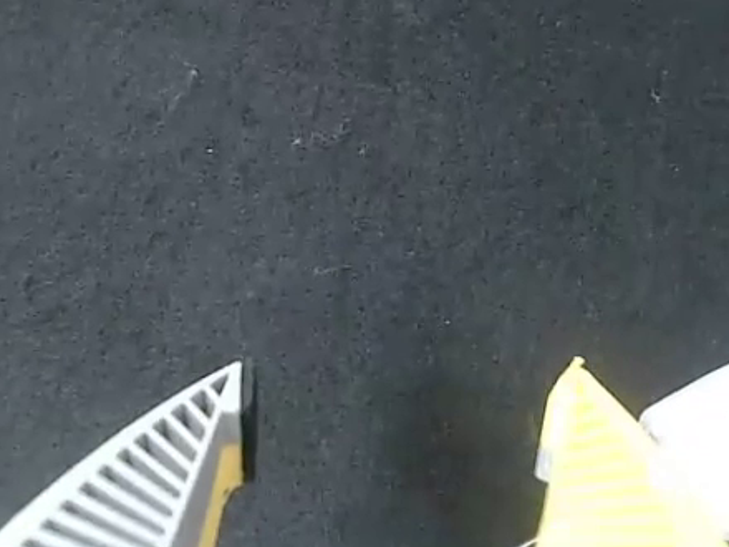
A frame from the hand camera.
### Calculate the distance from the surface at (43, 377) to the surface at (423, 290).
3.7 inches.

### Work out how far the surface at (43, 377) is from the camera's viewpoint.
7.1 inches.

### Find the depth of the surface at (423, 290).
7.1 inches.

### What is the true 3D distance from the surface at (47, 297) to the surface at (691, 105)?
6.5 inches.

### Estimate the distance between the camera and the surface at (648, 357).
6.9 inches.

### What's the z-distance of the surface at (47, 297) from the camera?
7.3 inches.

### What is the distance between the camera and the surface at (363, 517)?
6.6 inches.

